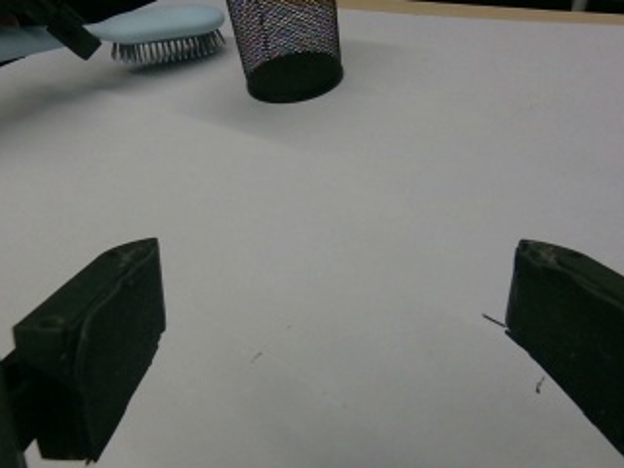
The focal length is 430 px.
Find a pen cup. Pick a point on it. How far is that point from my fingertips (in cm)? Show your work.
Where the fingertips would meet: pixel (331, 257), depth ≈ 11.2 cm
Pen cup: pixel (285, 30), depth ≈ 29.8 cm
Ahead = object depth − fingertip depth = 29.8 − 11.2 = 18.6 cm
Right of the fingertips ≈ -1.7 cm
Down from the fingertips ≈ -14.9 cm
Total distance = √(ahead² + right² + down²) = √(18.6² + (-1.7)² + (-14.9)²) = 23.9 cm
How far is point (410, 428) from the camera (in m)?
0.150
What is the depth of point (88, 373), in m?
0.064
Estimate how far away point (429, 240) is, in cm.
21.1
